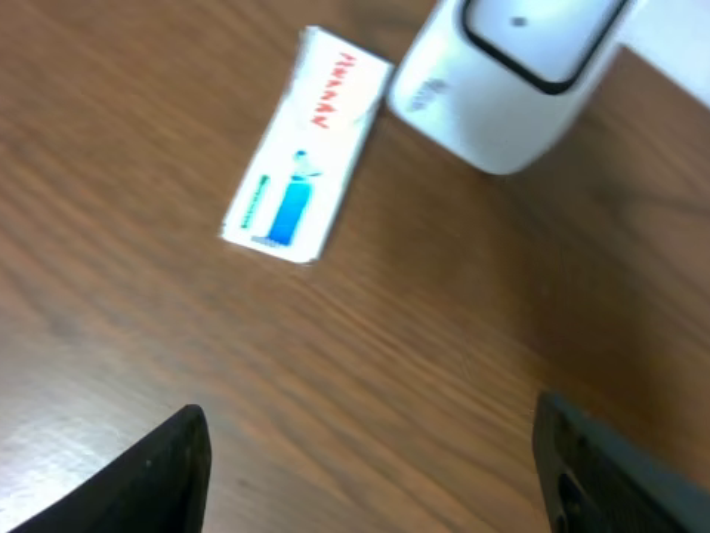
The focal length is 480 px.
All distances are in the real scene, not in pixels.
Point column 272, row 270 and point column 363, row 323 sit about 60 mm from each other.
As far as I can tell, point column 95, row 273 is 255 mm from the camera.
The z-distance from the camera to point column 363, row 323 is 278 mm.
